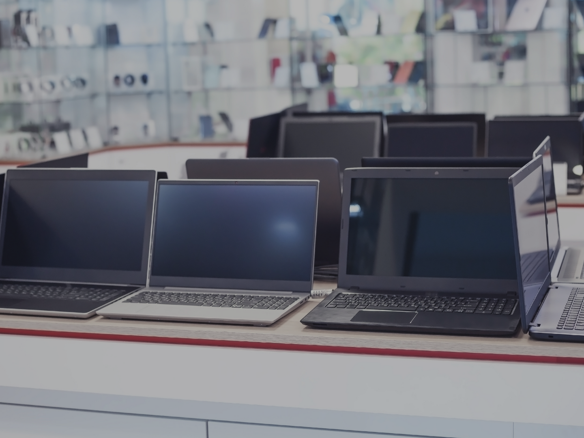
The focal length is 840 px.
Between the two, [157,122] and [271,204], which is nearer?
[271,204]

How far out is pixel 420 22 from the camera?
6.29 meters

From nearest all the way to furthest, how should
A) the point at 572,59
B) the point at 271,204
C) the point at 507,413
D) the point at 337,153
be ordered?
the point at 507,413 < the point at 271,204 < the point at 337,153 < the point at 572,59

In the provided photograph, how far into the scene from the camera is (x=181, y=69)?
6844 mm

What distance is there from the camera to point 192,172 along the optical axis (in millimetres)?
2480

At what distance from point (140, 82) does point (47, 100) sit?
0.96 m

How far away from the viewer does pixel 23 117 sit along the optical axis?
19.5 ft

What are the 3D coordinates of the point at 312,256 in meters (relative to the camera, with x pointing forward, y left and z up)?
(2.12, -0.05, -0.10)

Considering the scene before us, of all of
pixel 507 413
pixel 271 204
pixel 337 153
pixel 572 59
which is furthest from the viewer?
pixel 572 59

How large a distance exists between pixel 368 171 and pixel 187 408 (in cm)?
77

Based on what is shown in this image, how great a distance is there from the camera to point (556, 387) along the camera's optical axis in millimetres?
1723

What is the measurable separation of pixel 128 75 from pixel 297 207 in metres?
4.99

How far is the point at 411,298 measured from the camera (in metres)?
2.02

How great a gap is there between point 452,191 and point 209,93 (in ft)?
16.5

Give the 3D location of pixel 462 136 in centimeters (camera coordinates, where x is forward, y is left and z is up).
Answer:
(352, -71, 34)

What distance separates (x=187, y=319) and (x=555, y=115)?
256 cm

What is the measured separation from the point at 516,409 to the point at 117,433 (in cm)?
104

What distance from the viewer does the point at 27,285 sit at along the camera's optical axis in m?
2.30

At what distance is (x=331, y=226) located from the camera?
2409 mm

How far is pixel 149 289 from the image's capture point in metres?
2.21

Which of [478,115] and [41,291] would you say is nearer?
[41,291]

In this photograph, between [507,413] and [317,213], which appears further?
[317,213]

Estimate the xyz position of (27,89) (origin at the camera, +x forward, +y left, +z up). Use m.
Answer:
(5.93, 1.89, 0.93)
